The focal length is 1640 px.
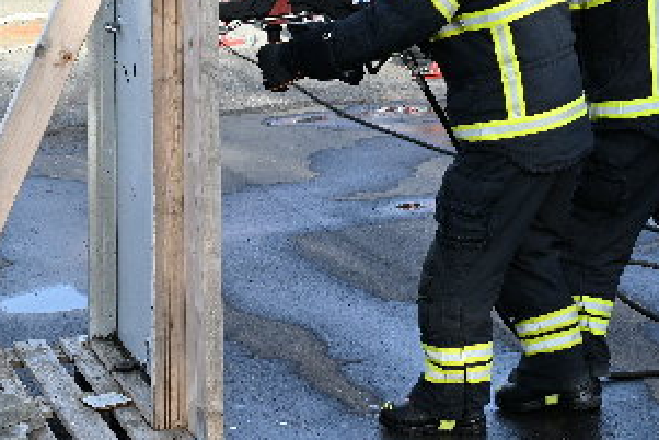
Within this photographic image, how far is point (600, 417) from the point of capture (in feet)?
18.7

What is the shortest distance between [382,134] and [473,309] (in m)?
6.31

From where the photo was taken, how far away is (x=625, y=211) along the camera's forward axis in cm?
584

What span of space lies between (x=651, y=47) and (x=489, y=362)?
1.24m

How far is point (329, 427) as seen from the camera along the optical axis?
18.3ft

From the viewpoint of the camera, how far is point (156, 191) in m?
4.89

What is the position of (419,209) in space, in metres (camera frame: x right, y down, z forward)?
(0.50, -0.06, 9.07)

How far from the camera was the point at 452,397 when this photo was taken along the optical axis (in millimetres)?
5457

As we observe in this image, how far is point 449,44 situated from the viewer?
207 inches

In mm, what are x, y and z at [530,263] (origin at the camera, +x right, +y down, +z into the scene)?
(682, 147, 5560)

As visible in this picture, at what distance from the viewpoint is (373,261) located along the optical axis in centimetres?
789

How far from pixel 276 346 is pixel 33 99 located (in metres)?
2.33

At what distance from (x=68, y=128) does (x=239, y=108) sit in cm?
154

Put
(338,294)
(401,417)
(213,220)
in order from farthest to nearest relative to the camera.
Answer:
(338,294), (401,417), (213,220)

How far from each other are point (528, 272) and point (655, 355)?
1.09 metres

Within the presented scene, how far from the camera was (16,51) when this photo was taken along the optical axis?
1570 centimetres

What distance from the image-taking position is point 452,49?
5260 millimetres

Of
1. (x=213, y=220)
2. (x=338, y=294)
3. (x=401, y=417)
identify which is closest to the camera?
(x=213, y=220)

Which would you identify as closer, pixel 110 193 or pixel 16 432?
pixel 16 432

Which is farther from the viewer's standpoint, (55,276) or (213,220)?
(55,276)

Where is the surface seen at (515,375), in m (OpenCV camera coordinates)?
(0.65, 0.54, 5.76)

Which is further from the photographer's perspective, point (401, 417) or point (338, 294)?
point (338, 294)

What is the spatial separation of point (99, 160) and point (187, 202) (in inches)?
40.8
